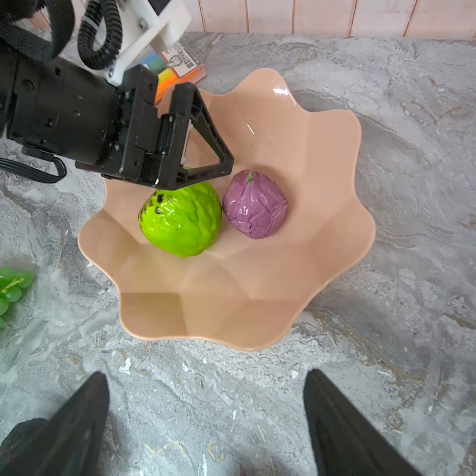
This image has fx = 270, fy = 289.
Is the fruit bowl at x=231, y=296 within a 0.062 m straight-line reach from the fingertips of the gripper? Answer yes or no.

No

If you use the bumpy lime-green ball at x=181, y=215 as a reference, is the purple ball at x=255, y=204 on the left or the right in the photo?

right

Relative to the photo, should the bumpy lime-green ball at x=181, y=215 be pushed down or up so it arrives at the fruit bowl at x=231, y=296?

down

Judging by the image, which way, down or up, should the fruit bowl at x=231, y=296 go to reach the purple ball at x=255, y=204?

up

